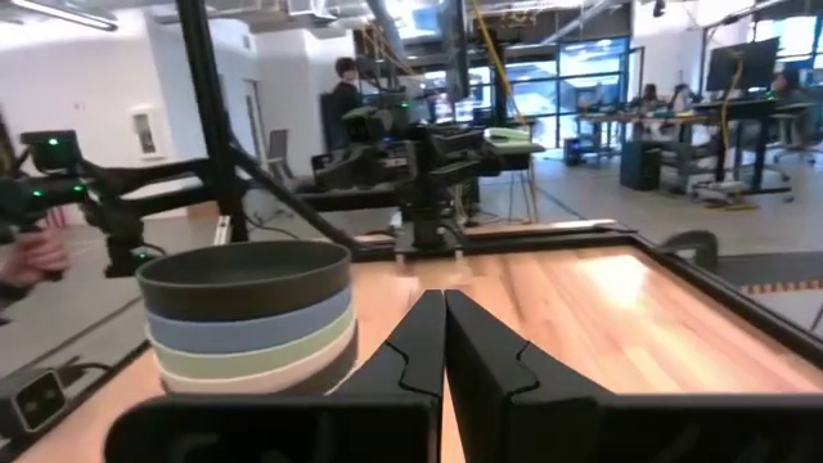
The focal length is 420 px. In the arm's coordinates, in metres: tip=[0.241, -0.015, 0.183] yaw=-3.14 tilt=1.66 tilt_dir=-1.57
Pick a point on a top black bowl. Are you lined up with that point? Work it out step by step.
Top black bowl: at (184, 290)
Where the gripper would land if lowered vertically: below the image
Offset right in the image ≈ -0.146 m
Offset up in the image ≈ 0.125 m
Image right, in the arm's axes = (cos(yaw), sin(yaw)) = (cos(-3.14), sin(-3.14)) = (-1.000, -0.002)
Image up, in the arm's axes = (-sin(yaw), cos(yaw)) = (0.002, -1.000)
Move = offset right × image right + offset up × image up = -0.146 × (-1.000, -0.002) + 0.125 × (0.002, -1.000) = (0.146, -0.125) m
Goal = tip + move = (0.241, -0.015) + (0.146, -0.125) = (0.387, -0.140) m
Length of the move = √(0.146² + (-0.125)²) = 0.192 m
Lined up (within 0.02 m)? 0.192 ≥ 0.02, so no
